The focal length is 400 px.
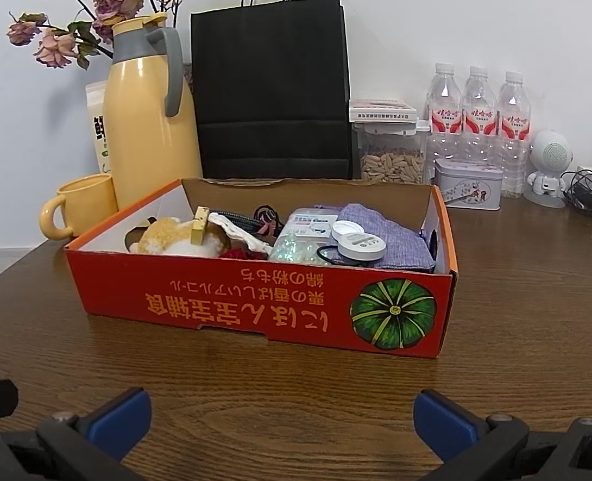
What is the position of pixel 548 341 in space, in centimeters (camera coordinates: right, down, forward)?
(21.3, 7.7, 28.3)

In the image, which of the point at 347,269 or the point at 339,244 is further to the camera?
the point at 339,244

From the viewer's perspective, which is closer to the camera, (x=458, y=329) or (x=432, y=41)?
(x=458, y=329)

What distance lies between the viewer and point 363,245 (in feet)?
1.096

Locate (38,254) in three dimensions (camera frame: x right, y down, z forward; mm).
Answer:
(-388, 9, 522)

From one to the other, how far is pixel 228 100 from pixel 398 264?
444 millimetres

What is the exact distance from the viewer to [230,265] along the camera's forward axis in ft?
0.932

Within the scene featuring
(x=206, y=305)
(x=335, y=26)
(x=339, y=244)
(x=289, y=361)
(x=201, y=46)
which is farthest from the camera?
(x=201, y=46)

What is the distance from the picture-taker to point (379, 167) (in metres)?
0.610

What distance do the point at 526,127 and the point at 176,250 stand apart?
1.949ft

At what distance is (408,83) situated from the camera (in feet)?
2.198

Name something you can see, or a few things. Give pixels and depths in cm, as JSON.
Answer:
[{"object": "yellow jug", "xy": [150, 122], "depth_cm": 51.8}, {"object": "red box", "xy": [262, 301], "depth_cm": 29.1}]

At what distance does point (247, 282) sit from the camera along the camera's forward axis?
28.6 cm

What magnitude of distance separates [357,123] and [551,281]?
361 millimetres

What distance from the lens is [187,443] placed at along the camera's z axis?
21.5 cm

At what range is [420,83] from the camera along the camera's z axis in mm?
665

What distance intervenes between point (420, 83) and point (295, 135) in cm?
25.4

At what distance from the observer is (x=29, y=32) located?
567mm
